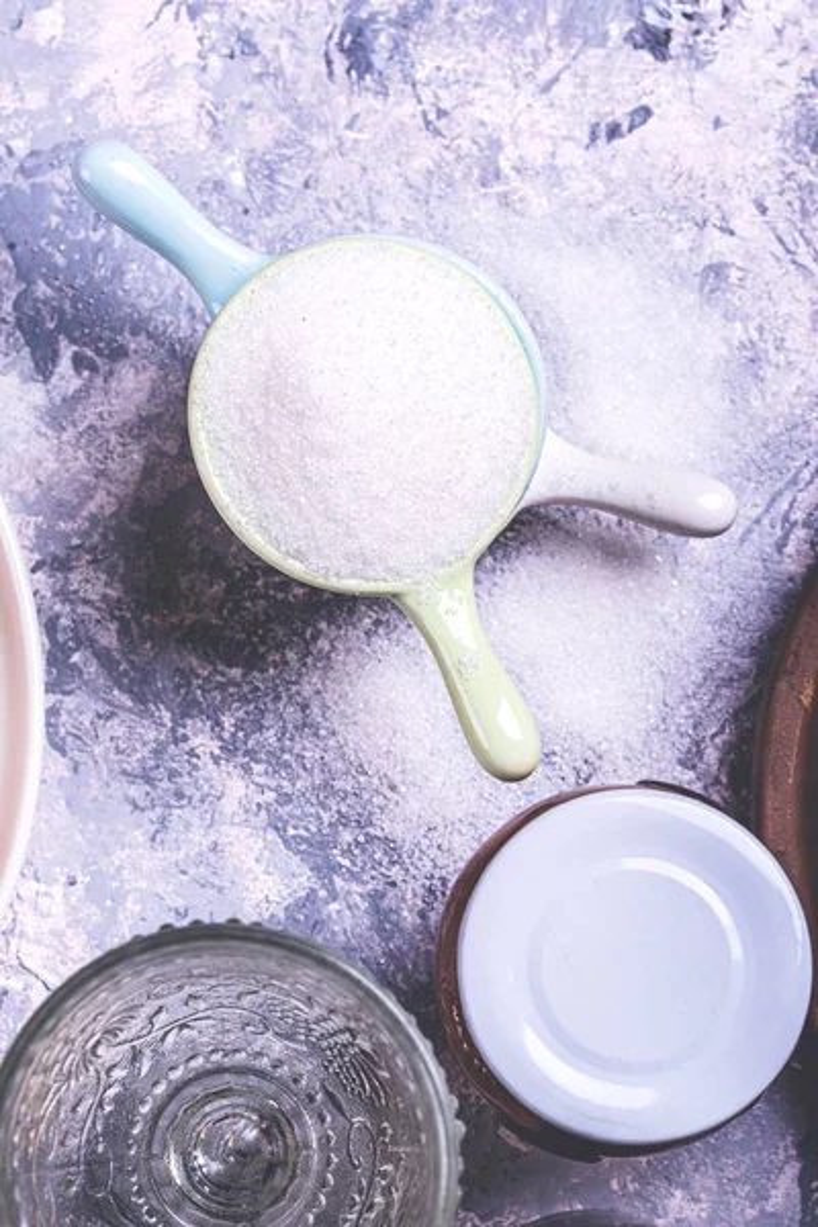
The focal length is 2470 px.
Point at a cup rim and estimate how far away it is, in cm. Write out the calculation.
Pixel: (295, 565)
Endpoints: (225, 520), (524, 320)
Size in pixels = √((524 − 225)² + (520 − 320)²) = 360 px
Physical size ≈ 8.2 cm
Depth = focal length × physical size ÷ size in pixels = 2470 × 8.2 ÷ 360 = 56.3 cm
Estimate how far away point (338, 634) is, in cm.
60.1
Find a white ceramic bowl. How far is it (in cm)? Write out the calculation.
Pixel: (634, 968)
Endpoints: (565, 804), (704, 1131)
Size in pixels = √((704 − 565)² + (1131 − 804)²) = 355 px
Physical size ≈ 7.9 cm
Depth = focal length × physical size ÷ size in pixels = 2470 × 7.9 ÷ 355 = 55.0 cm
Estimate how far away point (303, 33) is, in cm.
60.2
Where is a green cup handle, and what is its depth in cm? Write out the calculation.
Pixel: (475, 675)
Endpoints: (430, 581), (522, 778)
Size in pixels = √((522 − 430)² + (778 − 581)²) = 217 px
Physical size ≈ 5.0 cm
Depth = focal length × physical size ÷ size in pixels = 2470 × 5.0 ÷ 217 = 56.9 cm
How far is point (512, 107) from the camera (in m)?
0.604
